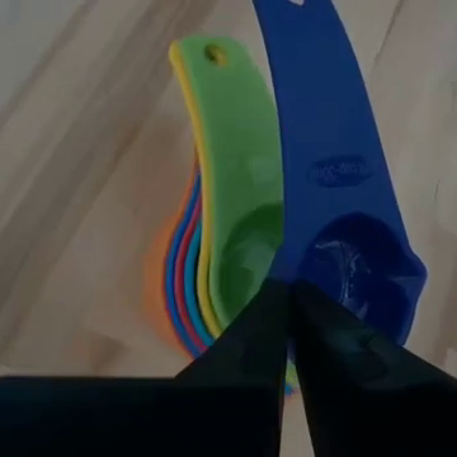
Could you estimate how far the dark blue cup at (337,191) is from the fingertips of the gripper? Give it in centimetres.
About 3.4 cm.
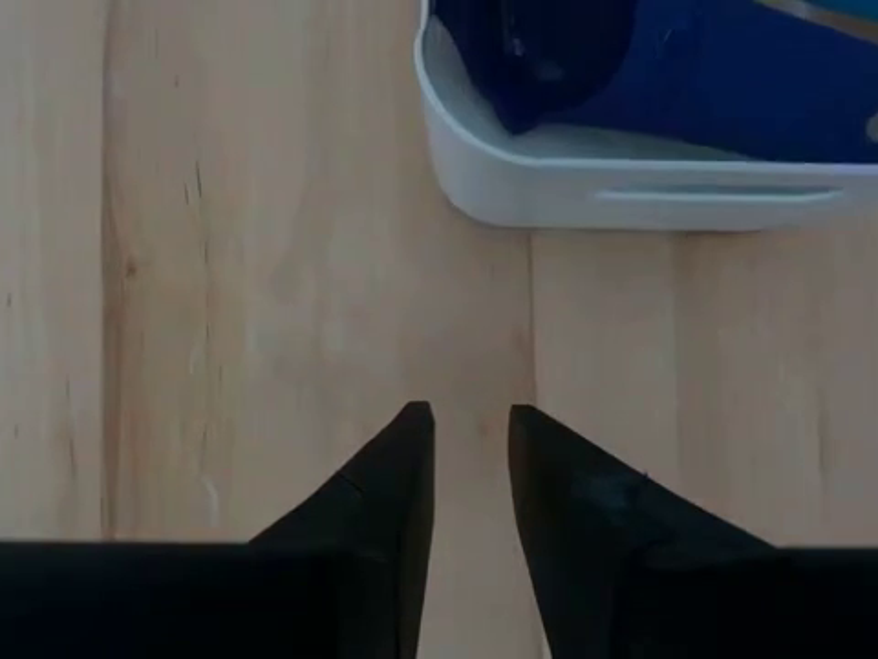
Could you estimate how far the dark navy cup at (719,74) is from the fingertips of the gripper? Give it in centimetres.
About 12.0 cm.
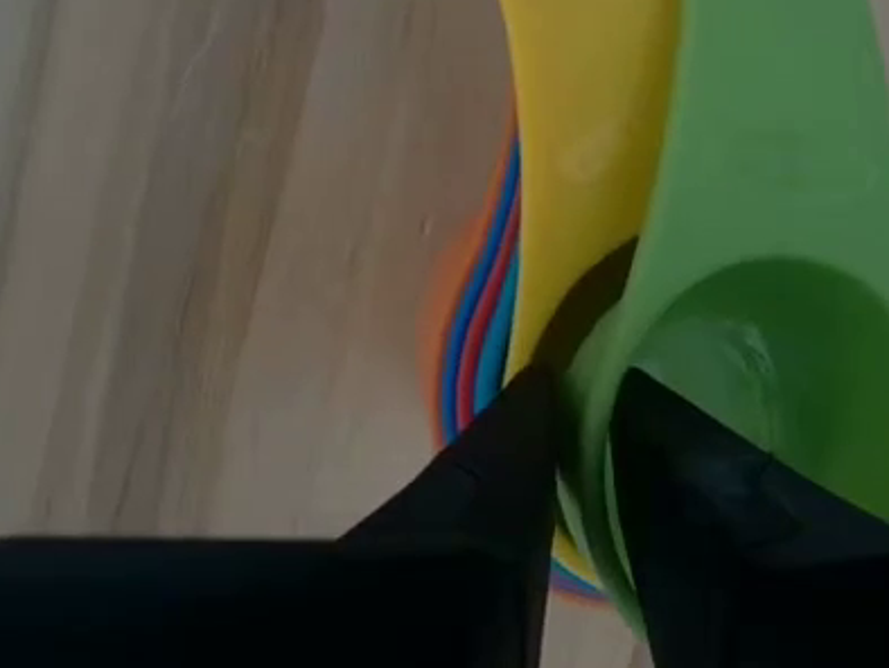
Could you estimate how far the green cup at (795,253) is from the fingertips of the gripper? Give it in centimetres.
About 3.6 cm.
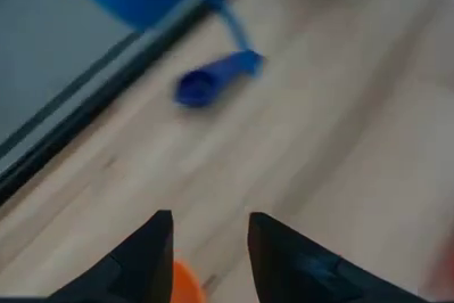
Could you estimate how far the dark blue scoop at (212,78) is from the fingertips of the gripper? Give it in centimetres.
About 36.4 cm.
